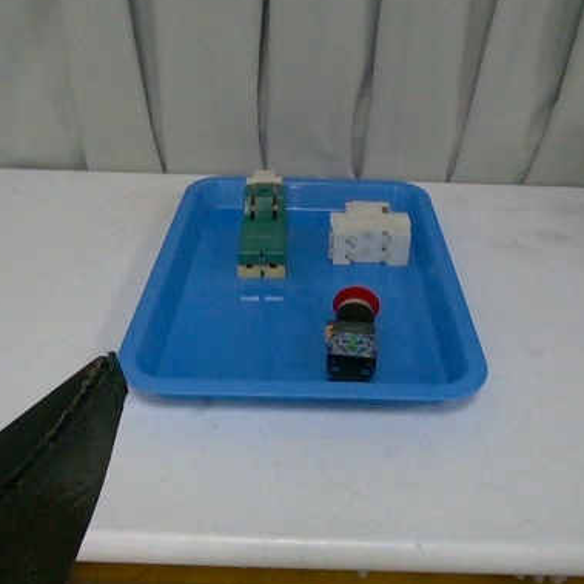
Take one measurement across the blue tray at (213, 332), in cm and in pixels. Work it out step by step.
Actual size ~ 25.9 cm
Edges: (147, 285), (461, 293)
Size in pixels = sqrt((461 - 147)**2 + (293 - 285)**2) = 314 px
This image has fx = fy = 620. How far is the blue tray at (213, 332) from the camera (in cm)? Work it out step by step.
Distance from the camera = focal length * actual size / size in pixels = 620 * 25.9 / 314 = 51.1 cm
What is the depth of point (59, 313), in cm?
52.6
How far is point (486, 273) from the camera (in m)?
0.593
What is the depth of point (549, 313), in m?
0.542
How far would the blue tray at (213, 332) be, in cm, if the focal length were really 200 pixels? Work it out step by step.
Distance from the camera = focal length * actual size / size in pixels = 200 * 25.9 / 314 = 16.5 cm
